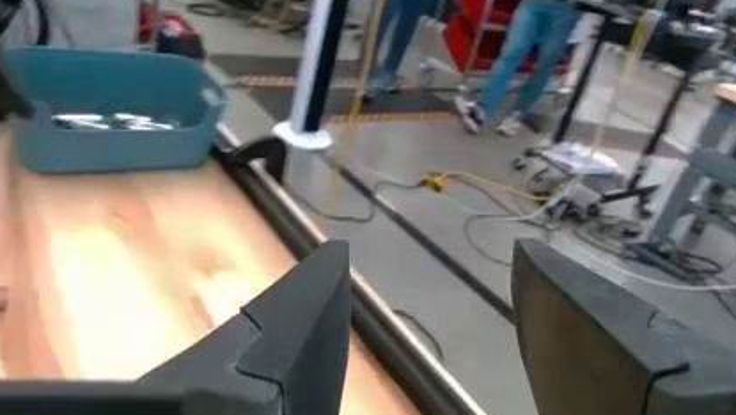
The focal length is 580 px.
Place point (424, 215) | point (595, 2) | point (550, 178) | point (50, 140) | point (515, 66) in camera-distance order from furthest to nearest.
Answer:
point (515, 66), point (550, 178), point (595, 2), point (424, 215), point (50, 140)

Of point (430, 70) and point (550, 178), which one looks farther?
point (430, 70)

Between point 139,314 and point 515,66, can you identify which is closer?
point 139,314

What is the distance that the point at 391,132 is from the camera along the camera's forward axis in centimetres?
332.9

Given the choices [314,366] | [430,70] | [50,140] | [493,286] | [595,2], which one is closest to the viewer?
[314,366]

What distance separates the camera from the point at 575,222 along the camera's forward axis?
9.394ft

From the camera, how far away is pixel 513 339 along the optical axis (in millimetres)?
1903

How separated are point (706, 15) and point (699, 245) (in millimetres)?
1149

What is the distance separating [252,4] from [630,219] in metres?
3.451

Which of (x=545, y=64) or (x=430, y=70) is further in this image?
(x=430, y=70)

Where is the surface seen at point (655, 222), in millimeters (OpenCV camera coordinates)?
(1425, 73, 2826)

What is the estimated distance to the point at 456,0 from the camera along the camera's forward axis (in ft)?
13.334

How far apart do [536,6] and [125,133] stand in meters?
3.209

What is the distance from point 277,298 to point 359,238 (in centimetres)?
214.6

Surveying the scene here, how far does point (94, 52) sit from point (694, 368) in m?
0.661

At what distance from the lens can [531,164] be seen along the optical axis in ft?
10.920

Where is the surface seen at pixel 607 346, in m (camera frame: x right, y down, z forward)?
(0.028, 0.016, 0.068)

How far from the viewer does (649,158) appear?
300.7 centimetres

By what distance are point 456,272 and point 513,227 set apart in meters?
0.576

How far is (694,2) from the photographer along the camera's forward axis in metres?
2.508

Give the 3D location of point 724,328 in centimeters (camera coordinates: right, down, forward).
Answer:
(142.2, 48.3, 229.0)

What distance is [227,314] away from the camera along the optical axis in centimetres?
43.1

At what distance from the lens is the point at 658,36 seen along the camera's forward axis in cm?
253.7
